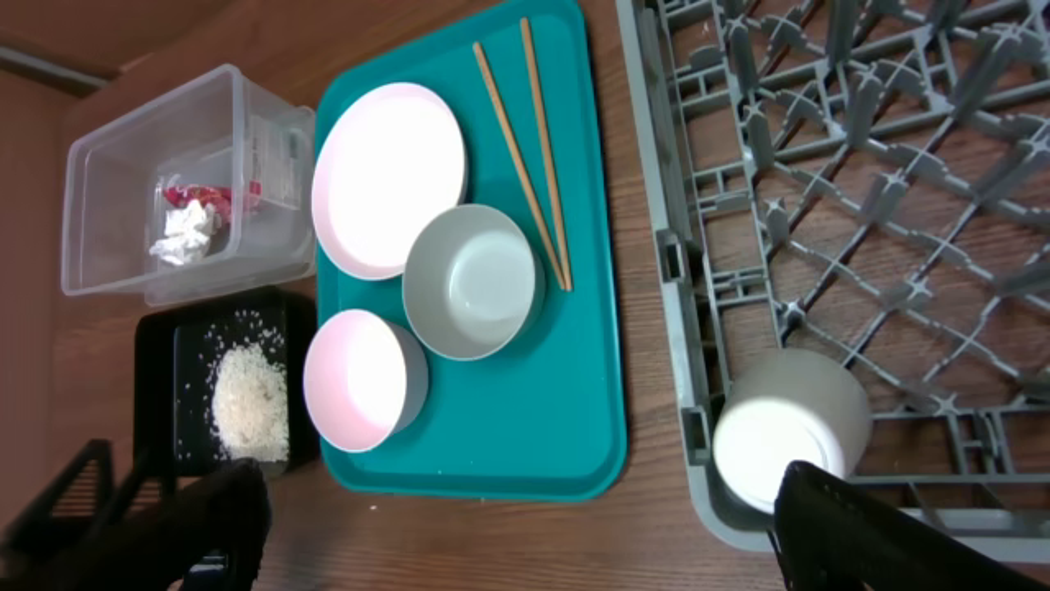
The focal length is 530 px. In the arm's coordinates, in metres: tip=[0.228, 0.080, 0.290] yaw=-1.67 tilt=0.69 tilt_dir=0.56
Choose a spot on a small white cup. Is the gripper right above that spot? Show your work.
Small white cup: at (796, 416)
Spot straight below the gripper: (698, 396)
Error right in the picture ≈ 0.046 m
Error up in the picture ≈ -0.004 m
Picture right, in the arm's axes = (cos(yaw), sin(yaw)) = (cos(-1.67), sin(-1.67)) = (-0.099, -0.995)
Picture up, in the arm's axes = (-sin(yaw), cos(yaw)) = (0.995, -0.099)
Move = error right × picture right + error up × picture up = 0.046 × (-0.099, -0.995) + (-0.004) × (0.995, -0.099) = (-0.009, -0.045) m
New position = tip + move = (0.228, 0.080) + (-0.009, -0.045) = (0.219, 0.035) m
Length of the move = √((-0.009)² + (-0.045)²) = 0.046 m
Lined up (within 0.02 m)? 0.046 ≥ 0.02, so no
